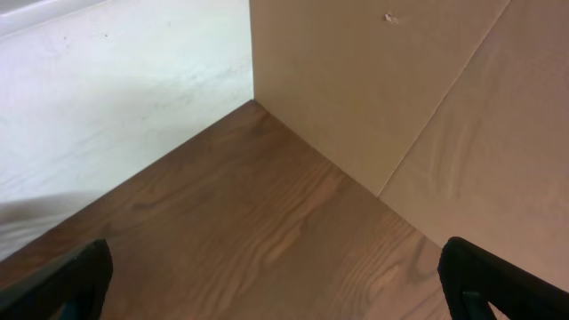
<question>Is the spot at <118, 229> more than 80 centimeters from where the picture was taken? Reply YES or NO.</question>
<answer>NO</answer>
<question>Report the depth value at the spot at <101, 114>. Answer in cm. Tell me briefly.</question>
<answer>The distance between the lens and the spot at <101, 114> is 50 centimeters.</answer>
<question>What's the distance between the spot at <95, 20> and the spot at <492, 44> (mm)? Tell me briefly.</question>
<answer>Taking depth into account, the spot at <95, 20> and the spot at <492, 44> are 503 millimeters apart.</answer>
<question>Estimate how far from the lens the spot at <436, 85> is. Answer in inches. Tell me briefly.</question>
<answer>From where the picture was taken, the spot at <436, 85> is about 15 inches away.</answer>
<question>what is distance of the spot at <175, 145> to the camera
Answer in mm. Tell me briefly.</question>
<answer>In camera coordinates, the spot at <175, 145> has a depth of 688 millimeters.</answer>
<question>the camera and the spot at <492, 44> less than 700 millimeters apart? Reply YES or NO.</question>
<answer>YES</answer>
